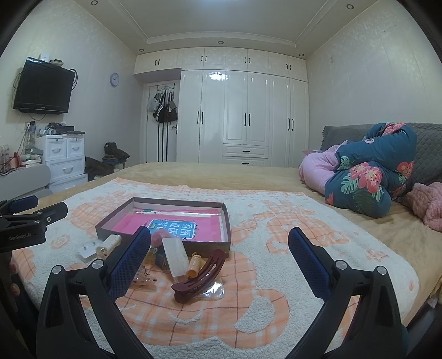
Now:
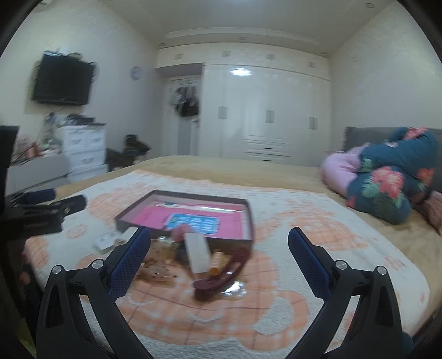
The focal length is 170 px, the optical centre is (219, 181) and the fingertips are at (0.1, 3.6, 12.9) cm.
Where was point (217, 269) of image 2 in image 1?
[195, 271]
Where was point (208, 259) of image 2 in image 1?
[186, 262]
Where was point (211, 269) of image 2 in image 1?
[189, 272]
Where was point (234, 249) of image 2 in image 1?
[211, 251]
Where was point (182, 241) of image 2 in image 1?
[160, 246]
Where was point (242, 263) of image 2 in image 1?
[219, 264]
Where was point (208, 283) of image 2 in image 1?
[187, 285]
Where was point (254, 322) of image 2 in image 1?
[235, 321]
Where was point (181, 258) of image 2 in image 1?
[161, 262]
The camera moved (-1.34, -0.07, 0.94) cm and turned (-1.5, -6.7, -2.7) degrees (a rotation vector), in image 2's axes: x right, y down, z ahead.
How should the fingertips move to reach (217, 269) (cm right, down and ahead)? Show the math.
Match in image 1: (195, 271)
Lens distortion: too large to triangulate
Depth ≈ 22.5 cm
Right of the camera ≈ -0.2 cm
Down from the camera ≈ 12.8 cm
From the fingertips = (right, down, depth) - fingertips = (-0.2, 12.8, 22.5) - (0.1, 3.6, 12.9) = (-0.3, 9.2, 9.6) cm
Between the fingers? no
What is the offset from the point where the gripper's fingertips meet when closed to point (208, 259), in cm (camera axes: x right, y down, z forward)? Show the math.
Match in image 1: (186, 262)
Lens distortion: small
Corrected for the turn = (186, 262) rotated by (1.5, 6.7, 2.7) degrees = (203, 254)
Parallax in x = 203 - 208 = -5 px, too small to triangulate
Depth ≈ 26.1 cm
Right of the camera ≈ -1.7 cm
Down from the camera ≈ 12.8 cm
From the fingertips = (right, down, depth) - fingertips = (-1.7, 12.8, 26.1) - (0.1, 3.6, 12.9) = (-1.8, 9.2, 13.2) cm
Between the fingers? no
